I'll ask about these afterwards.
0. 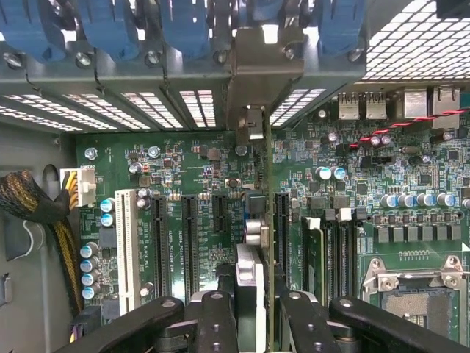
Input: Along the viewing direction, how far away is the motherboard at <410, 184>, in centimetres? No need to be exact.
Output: 20
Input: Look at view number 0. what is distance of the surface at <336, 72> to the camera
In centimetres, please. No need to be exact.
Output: 9
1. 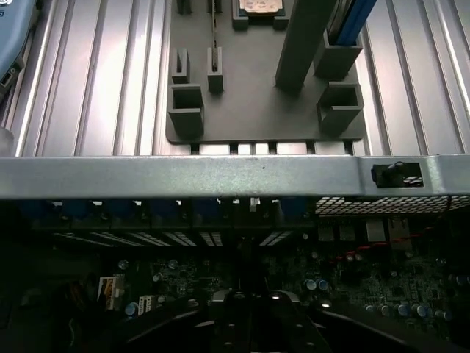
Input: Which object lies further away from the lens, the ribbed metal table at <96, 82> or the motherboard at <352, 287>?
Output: ribbed metal table
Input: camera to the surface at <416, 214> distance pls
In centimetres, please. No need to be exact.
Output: 23
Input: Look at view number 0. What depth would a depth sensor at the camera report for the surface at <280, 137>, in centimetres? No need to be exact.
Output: 20
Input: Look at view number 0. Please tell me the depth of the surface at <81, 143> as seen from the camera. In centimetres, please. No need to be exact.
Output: 19
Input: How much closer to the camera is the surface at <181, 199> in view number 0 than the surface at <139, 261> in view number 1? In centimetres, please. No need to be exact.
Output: 5
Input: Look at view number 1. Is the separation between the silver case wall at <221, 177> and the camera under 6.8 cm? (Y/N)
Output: N
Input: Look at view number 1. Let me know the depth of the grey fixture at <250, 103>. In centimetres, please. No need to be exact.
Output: 31
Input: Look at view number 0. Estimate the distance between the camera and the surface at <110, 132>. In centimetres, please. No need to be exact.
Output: 19
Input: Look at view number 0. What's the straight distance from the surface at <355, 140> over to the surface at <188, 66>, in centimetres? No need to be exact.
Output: 15
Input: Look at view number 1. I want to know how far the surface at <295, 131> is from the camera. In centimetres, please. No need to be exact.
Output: 30
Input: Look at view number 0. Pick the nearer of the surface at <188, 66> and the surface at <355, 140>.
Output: surface at <188, 66>
